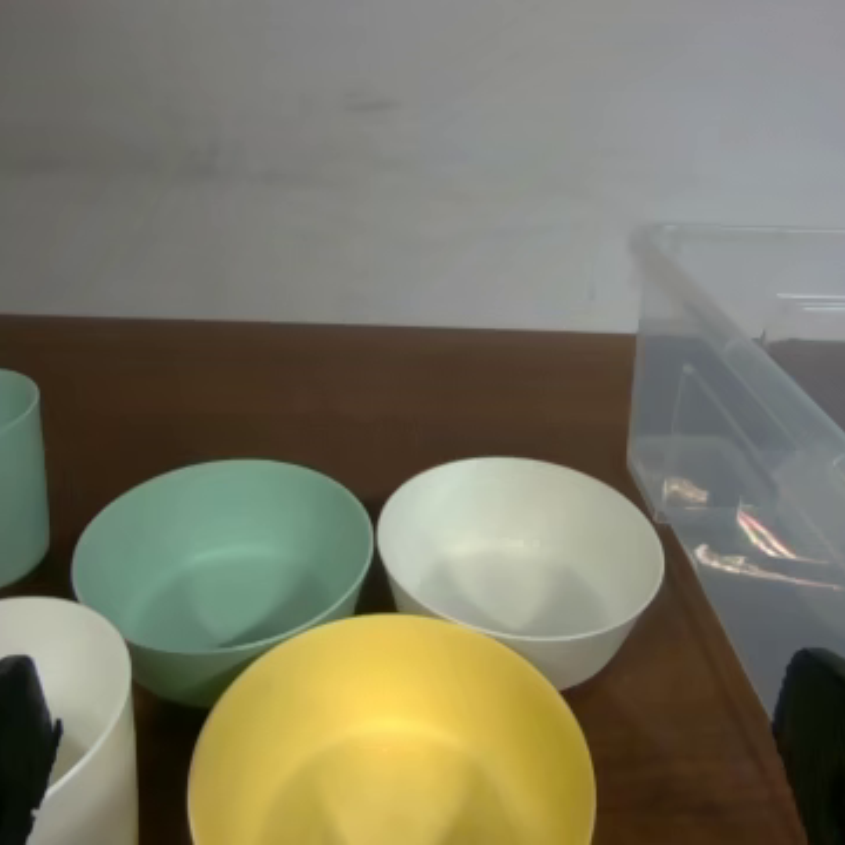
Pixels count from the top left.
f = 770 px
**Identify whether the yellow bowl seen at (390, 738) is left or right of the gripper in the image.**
left

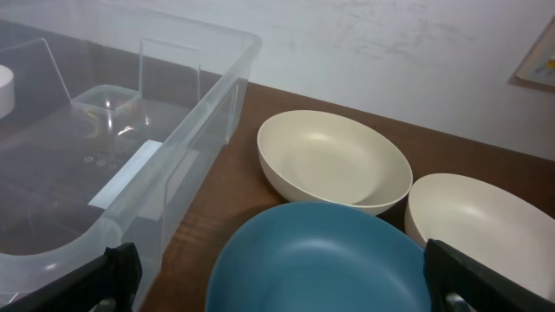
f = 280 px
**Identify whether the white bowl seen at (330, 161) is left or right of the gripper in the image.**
right

